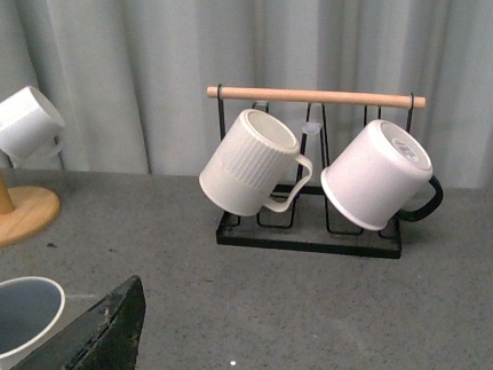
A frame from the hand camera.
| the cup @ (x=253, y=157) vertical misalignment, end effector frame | down: 14.4 centimeters |
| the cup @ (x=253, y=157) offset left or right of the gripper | left: 4.3 centimeters |
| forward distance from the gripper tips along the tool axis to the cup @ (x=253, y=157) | 35.2 centimeters |
